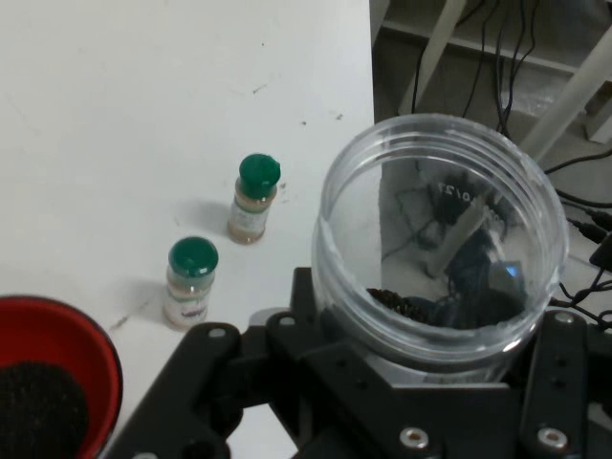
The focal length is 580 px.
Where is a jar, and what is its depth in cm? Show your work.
Location: (192, 257)
Endpoints: (166, 277), (210, 286)
Size in pixels = √((210 − 166)² + (286 − 277)²) = 45 px
Real size ≈ 3.5 cm
Depth = focal length × real size ÷ size in pixels = 580 × 3.5 ÷ 45 = 45.1 cm
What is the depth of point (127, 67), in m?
0.660
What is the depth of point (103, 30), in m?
0.683
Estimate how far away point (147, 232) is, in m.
0.555
